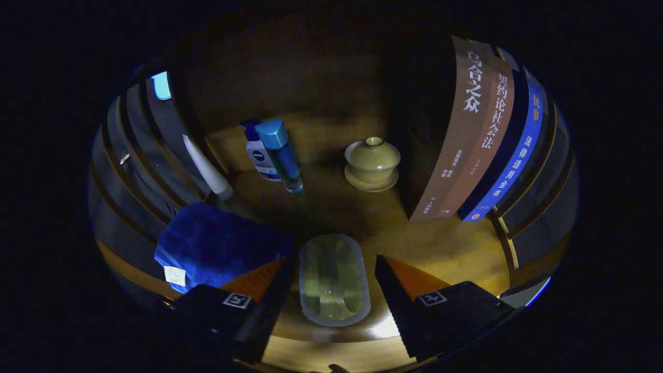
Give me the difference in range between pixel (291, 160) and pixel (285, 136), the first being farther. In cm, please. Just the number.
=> 3.3
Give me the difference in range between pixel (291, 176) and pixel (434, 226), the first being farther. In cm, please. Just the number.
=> 4.0
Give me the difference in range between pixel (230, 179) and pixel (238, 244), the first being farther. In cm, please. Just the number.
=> 17.2
